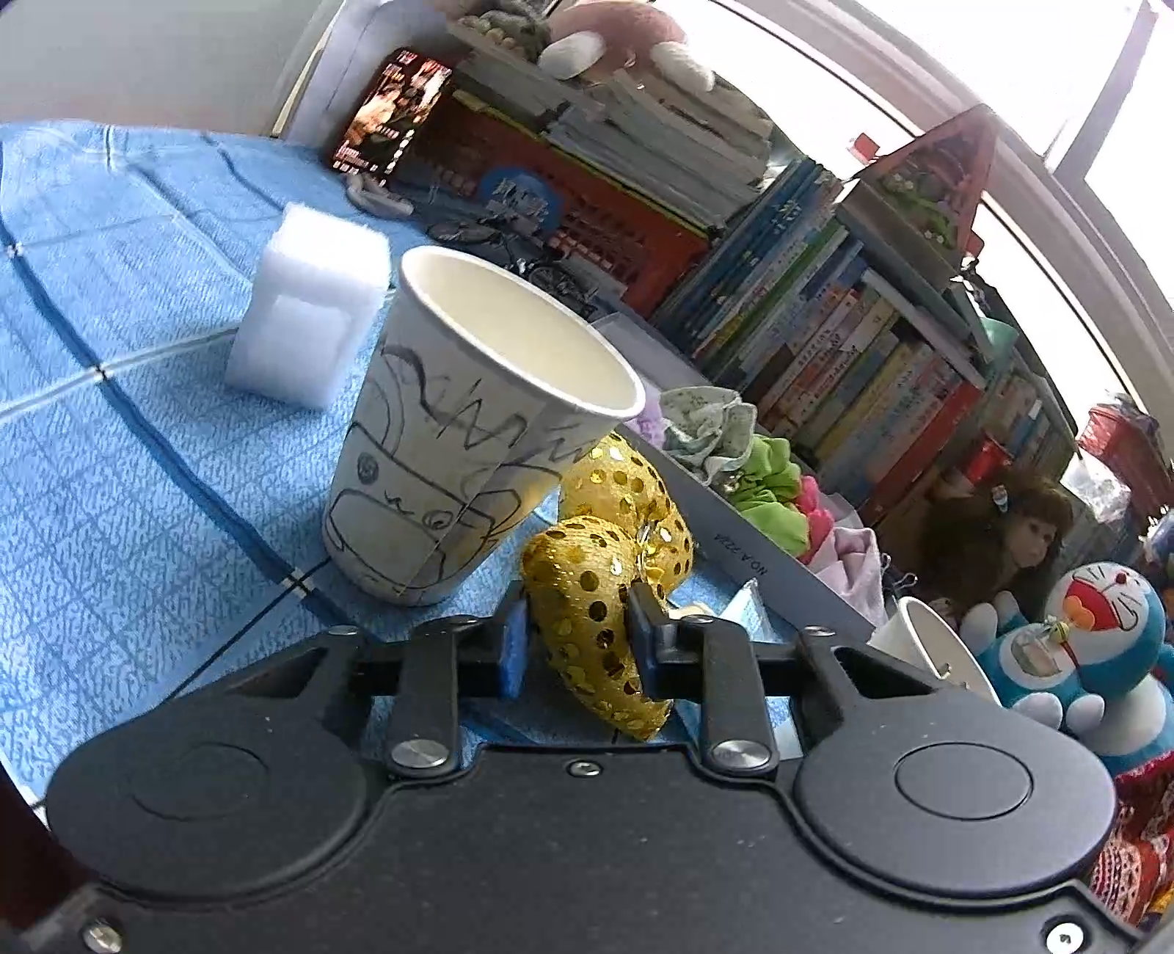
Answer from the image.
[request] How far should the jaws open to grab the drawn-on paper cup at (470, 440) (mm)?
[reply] From the image, the width of the drawn-on paper cup at (470, 440) is estimated at 59 mm.
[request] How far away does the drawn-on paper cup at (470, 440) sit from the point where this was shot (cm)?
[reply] The z-distance from the camera to the drawn-on paper cup at (470, 440) is 12.6 cm.
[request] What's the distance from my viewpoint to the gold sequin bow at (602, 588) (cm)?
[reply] Relative to the camera, the gold sequin bow at (602, 588) sits at a depth of 14.1 cm.
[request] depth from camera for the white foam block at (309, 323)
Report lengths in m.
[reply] The z-distance from the camera to the white foam block at (309, 323) is 0.171 m.
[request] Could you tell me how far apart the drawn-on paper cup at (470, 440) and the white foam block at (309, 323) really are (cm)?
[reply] Measured in 3D, the distance from the drawn-on paper cup at (470, 440) to the white foam block at (309, 323) is 9.5 cm.
